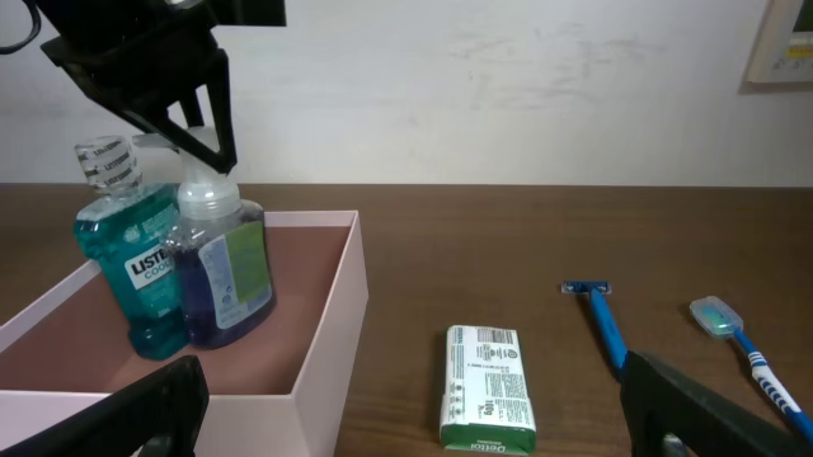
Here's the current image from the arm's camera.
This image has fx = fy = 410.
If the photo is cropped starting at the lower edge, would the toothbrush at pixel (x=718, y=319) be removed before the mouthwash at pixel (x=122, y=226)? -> Yes
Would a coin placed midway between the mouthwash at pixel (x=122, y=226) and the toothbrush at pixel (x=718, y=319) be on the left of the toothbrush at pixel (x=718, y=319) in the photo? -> Yes
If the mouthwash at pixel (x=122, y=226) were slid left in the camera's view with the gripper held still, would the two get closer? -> No
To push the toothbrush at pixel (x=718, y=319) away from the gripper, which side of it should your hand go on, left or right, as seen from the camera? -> Left
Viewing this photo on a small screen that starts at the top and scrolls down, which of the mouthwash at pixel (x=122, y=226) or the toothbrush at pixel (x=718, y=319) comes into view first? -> The mouthwash
